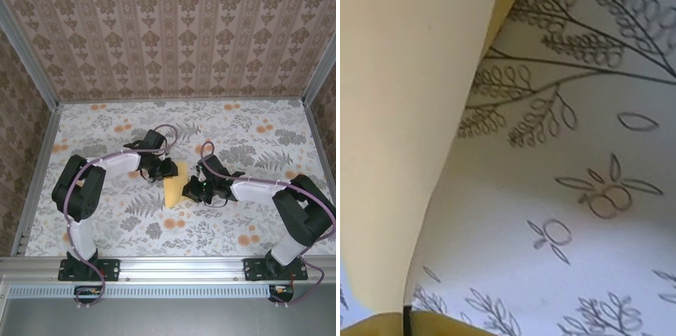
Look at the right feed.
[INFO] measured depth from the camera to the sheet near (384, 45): 11.9 cm
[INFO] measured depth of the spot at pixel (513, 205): 12.1 cm
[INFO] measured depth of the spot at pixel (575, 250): 11.7 cm
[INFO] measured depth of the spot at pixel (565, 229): 11.6 cm
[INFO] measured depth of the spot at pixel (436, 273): 14.5 cm
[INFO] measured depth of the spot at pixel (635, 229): 10.8 cm
